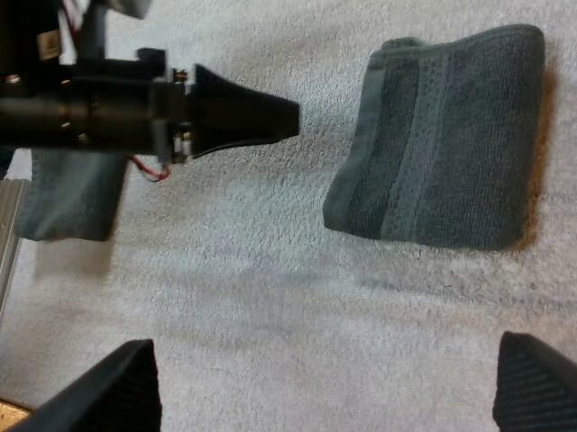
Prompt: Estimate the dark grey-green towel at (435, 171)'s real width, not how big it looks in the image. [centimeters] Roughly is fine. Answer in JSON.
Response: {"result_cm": 13}

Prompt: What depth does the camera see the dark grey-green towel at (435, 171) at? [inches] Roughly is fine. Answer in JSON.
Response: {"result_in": 15}

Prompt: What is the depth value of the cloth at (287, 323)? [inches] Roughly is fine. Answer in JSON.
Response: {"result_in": 17}

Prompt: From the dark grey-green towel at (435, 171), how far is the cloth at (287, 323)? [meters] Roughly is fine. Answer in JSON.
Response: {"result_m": 0.16}

